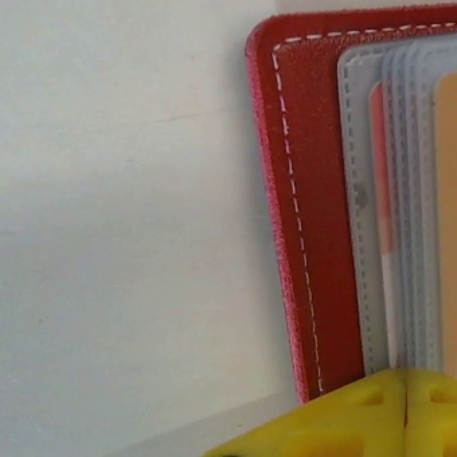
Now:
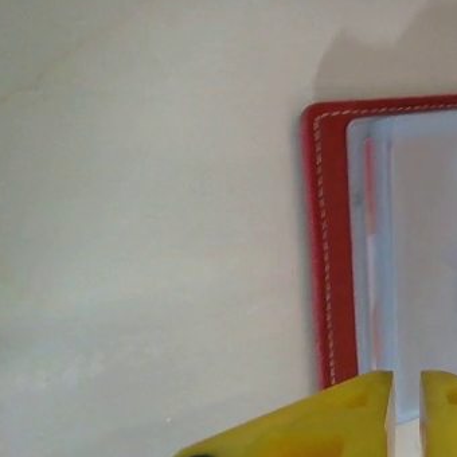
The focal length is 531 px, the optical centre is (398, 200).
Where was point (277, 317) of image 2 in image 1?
[236, 391]
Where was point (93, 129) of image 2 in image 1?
out of view
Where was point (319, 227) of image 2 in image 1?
[296, 247]
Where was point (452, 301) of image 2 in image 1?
out of view
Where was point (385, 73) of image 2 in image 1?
out of view
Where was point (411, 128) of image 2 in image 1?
out of view
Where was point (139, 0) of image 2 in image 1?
out of view
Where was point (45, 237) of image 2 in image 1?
out of view
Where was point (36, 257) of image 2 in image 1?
out of view
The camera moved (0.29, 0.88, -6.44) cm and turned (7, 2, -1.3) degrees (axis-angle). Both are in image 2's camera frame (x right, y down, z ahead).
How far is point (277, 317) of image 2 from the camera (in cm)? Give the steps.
Same point in image 1: (236, 391)
Lens distortion: small
With the camera's turn undone = (236, 391) rotated by (-7, -2, 1.3) degrees = (201, 467)
Parallax in y = 467 - 317 = 150 px
Pixels from centre = 467 - 200 = 267 px
Depth = (focal length * move down - pixels from centre * move ahead) / parallax = (531 * 0.88 - 267 * (-6.44)) / 150 = (467.28 - (-1719.48)) / 150 = 2186.76 / 150 = 14.6 cm
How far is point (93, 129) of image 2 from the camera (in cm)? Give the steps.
Same point in image 1: out of view, so can't triangulate
Depth by eye ≈ 11.2 cm
